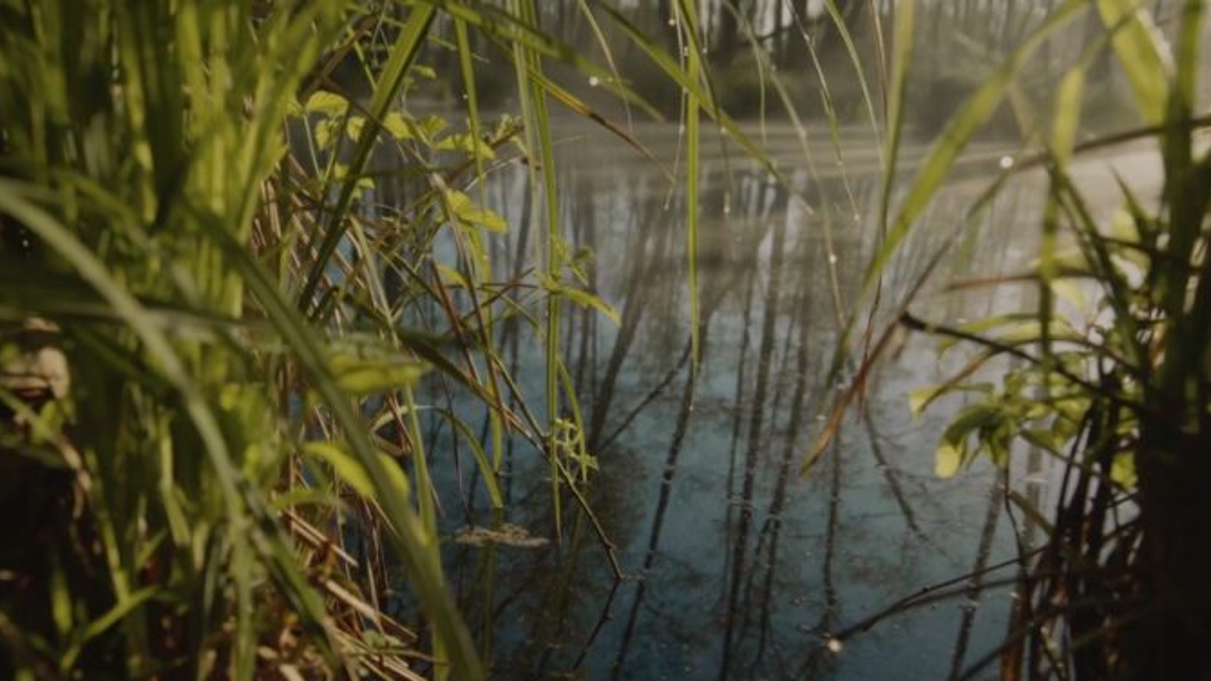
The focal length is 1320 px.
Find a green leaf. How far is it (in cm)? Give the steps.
Location: (373, 374)
Edges: (332, 370), (422, 374)
Size in the image = sqrt((422 - 332)**2 + (374 - 370)**2) = 90 px
True size ~ 6.0 cm
Distance = focal length * true size / size in the image = 1320 * 6.0 / 90 = 88.0 cm
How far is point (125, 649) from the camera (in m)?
0.915
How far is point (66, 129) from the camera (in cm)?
89.1
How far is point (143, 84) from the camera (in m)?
0.875
